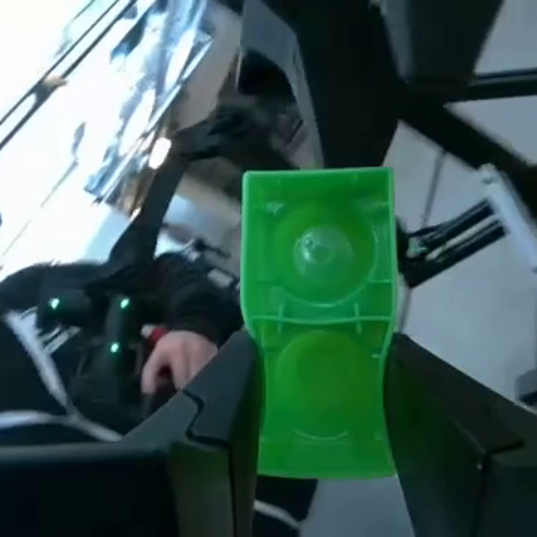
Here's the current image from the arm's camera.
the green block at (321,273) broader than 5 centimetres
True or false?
False.
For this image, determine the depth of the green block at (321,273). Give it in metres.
Around 0.100 metres.
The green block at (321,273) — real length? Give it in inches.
Around 2.5 inches.
